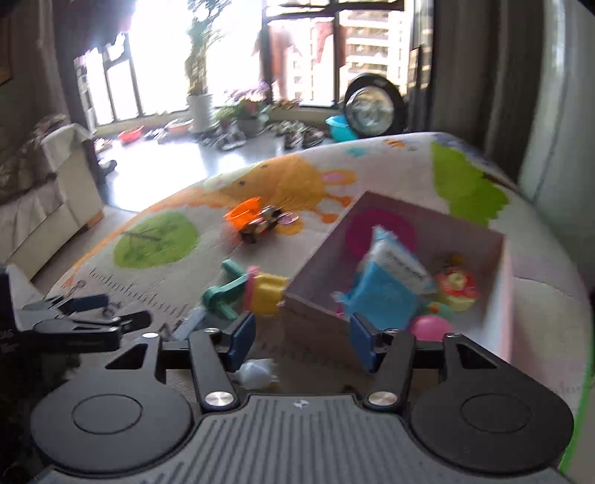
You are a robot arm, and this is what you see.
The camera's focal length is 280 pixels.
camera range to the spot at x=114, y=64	244cm
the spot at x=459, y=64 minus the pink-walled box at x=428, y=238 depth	18cm
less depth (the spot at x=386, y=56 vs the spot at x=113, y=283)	The spot at x=113, y=283
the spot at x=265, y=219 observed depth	38cm
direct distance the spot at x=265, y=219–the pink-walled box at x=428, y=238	22cm
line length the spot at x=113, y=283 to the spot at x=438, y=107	86cm
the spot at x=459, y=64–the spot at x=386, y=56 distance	179cm
